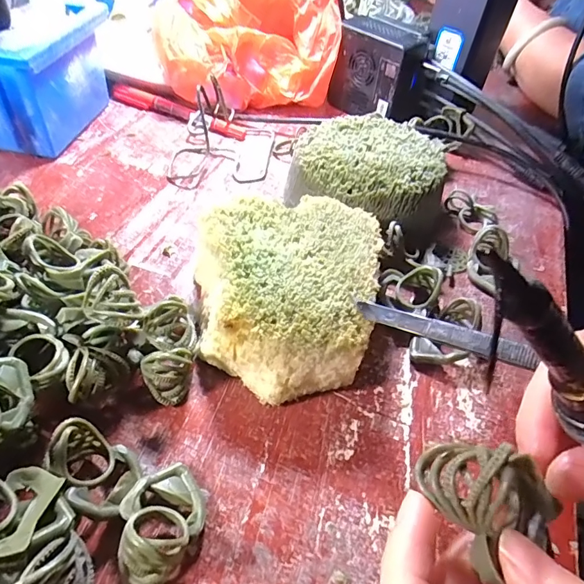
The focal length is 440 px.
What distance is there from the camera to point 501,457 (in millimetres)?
111

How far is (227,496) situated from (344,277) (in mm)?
110

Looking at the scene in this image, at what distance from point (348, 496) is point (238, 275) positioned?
10.9 centimetres

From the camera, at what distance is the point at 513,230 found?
12.82 inches

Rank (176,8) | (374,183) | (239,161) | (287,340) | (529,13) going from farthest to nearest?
(529,13) → (176,8) → (239,161) → (374,183) → (287,340)

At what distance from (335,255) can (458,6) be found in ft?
0.916

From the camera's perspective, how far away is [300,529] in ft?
0.578

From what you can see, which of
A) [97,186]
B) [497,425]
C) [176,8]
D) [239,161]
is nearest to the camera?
[497,425]

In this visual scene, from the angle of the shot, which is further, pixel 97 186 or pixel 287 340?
pixel 97 186

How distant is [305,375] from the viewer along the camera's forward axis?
206mm

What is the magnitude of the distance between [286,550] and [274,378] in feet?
0.225

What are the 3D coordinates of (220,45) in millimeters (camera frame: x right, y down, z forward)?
(-61, -212, 381)

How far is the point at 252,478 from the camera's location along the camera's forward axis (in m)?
0.189

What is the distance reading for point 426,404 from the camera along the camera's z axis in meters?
0.220

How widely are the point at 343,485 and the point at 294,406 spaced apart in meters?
0.042

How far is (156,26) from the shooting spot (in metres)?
0.399

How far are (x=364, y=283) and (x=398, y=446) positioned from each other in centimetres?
7.7

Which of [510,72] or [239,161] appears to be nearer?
[239,161]

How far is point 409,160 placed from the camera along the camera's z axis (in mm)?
292

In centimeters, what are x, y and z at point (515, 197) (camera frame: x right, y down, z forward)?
(17.9, -7.6, 35.5)

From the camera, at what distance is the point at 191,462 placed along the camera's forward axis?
0.192 meters

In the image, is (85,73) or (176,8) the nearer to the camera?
(85,73)

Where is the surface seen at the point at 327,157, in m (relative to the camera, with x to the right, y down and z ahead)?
(0.023, -0.088, 0.290)
